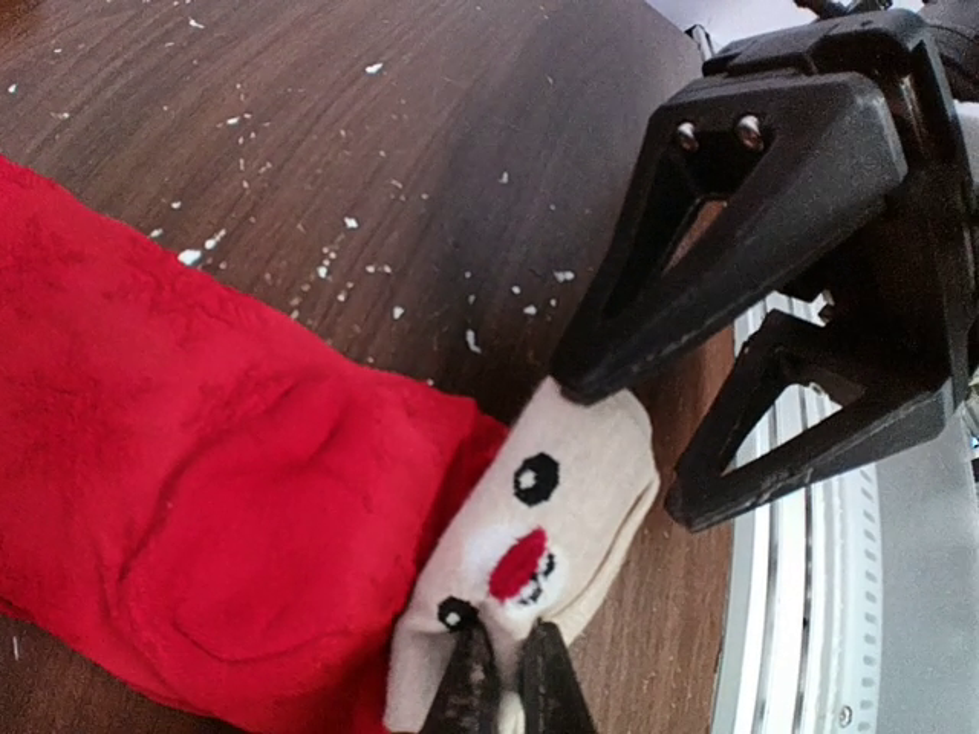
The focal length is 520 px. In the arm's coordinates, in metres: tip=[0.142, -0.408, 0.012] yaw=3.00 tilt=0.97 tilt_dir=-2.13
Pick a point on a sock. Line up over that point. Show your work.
Sock: at (536, 546)
Going straight down, the gripper lands at: (508, 644)
Gap right in the picture ≈ -0.004 m
Gap up in the picture ≈ 0.019 m
Picture right, in the arm's axes = (cos(yaw), sin(yaw)) = (cos(3.00), sin(3.00)) = (-0.990, 0.141)
Picture up, in the arm's axes = (-sin(yaw), cos(yaw)) = (-0.141, -0.990)
Move = gap right * picture right + gap up * picture up = -0.004 * (-0.990, 0.141) + 0.019 * (-0.141, -0.990) = (0.001, -0.019) m
New position = tip + move = (0.142, -0.408) + (0.001, -0.019) = (0.143, -0.427) m
Distance to move = sqrt(0.001^2 + (-0.019)^2) = 0.019 m
Lined up already (within 0.02 m)? 0.019 < 0.02, so yes
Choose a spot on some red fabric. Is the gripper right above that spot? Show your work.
Red fabric: at (230, 497)
Going straight down, the gripper lands at: (508, 644)
Gap right in the picture ≈ -0.055 m
Gap up in the picture ≈ 0.023 m
Picture right, in the arm's axes = (cos(yaw), sin(yaw)) = (cos(3.00), sin(3.00)) = (-0.990, 0.141)
Picture up, in the arm's axes = (-sin(yaw), cos(yaw)) = (-0.141, -0.990)
Move = gap right * picture right + gap up * picture up = -0.055 * (-0.990, 0.141) + 0.023 * (-0.141, -0.990) = (0.051, -0.031) m
New position = tip + move = (0.142, -0.408) + (0.051, -0.031) = (0.193, -0.439) m
Distance to move = sqrt(0.051^2 + (-0.031)^2) = 0.060 m
Lined up (within 0.02 m)? 0.060 >= 0.02, so no
